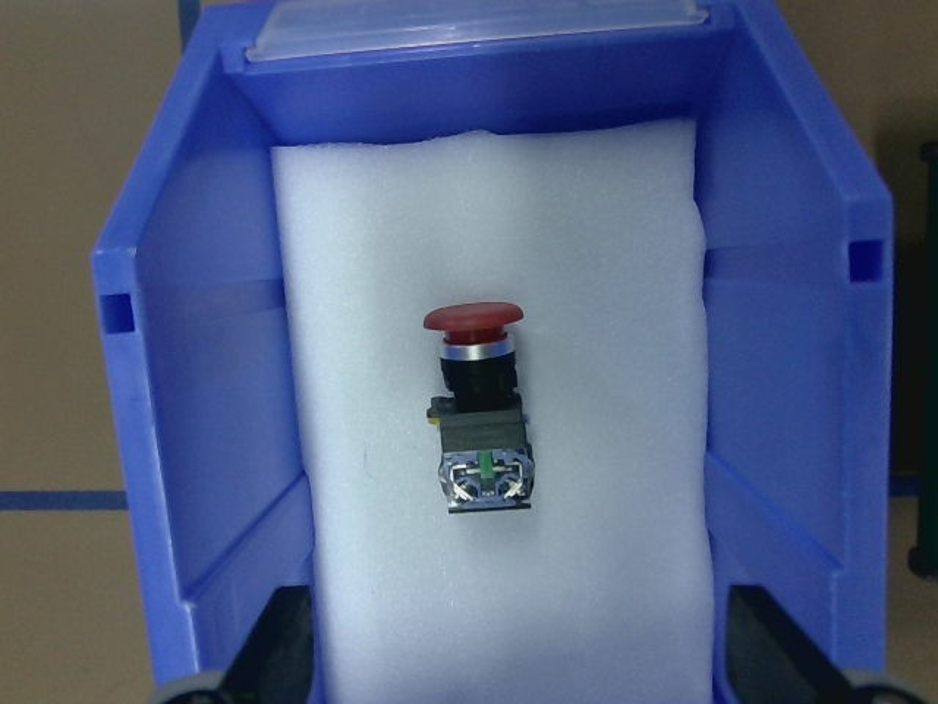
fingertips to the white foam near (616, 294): 147 millimetres
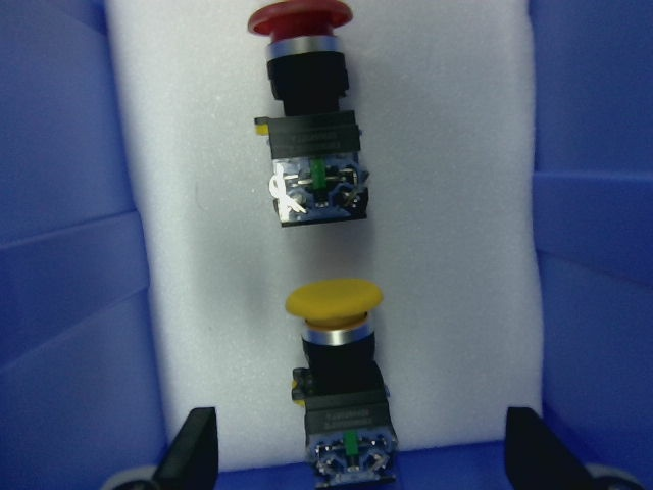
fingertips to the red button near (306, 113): 107 millimetres
